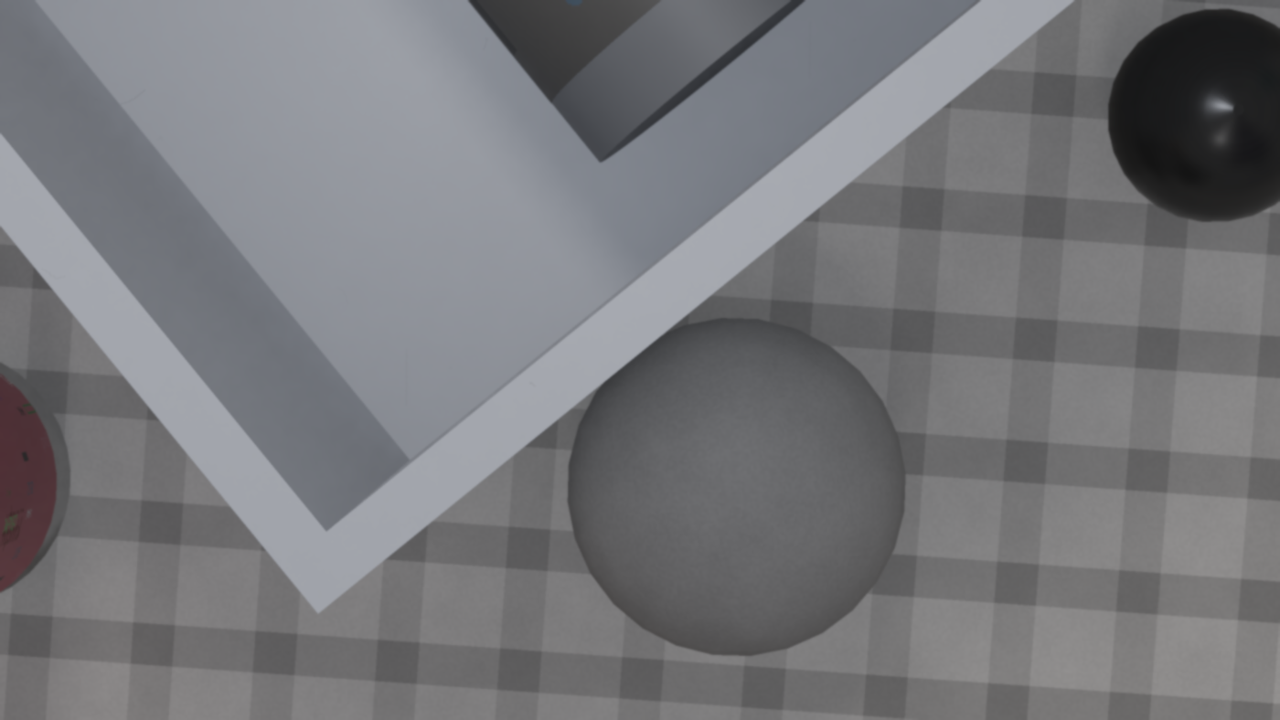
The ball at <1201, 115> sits 21.9 inches from the camera.
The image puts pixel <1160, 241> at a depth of 23.5 inches.
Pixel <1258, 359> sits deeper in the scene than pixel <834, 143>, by 6.8 inches.
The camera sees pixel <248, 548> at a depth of 23.6 inches.
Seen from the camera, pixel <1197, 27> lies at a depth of 22.2 inches.
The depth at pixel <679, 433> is 21.1 inches.
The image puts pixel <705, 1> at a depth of 20.9 inches.
